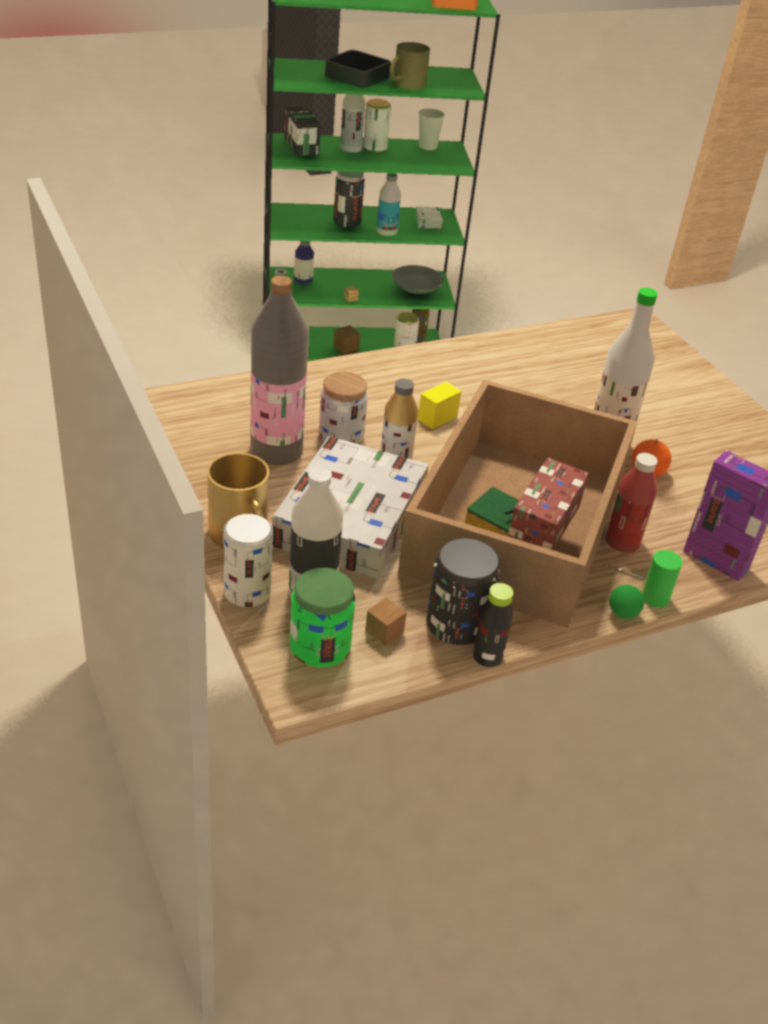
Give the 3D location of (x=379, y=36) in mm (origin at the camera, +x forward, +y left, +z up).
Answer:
(5700, 23, 2429)

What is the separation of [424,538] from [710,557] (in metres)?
0.460

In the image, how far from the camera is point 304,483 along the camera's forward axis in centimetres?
169.4

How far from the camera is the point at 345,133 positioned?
2943mm

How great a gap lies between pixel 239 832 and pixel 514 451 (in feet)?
2.803

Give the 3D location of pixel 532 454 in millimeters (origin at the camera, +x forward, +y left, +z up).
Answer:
(1887, -251, 97)

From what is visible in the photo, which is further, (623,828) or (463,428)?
(623,828)

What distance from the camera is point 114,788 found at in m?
2.088

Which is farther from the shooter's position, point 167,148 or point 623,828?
point 167,148

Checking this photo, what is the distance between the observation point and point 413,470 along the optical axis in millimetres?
1742

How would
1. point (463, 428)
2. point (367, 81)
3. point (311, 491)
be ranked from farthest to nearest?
point (367, 81) > point (463, 428) > point (311, 491)

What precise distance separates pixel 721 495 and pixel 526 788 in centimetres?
80.0

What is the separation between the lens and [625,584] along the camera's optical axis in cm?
160.3

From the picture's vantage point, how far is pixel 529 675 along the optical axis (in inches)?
94.39

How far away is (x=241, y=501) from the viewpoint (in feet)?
5.226

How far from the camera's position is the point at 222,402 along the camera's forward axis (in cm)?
194.2

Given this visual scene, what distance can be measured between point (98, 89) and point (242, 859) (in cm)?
384.6
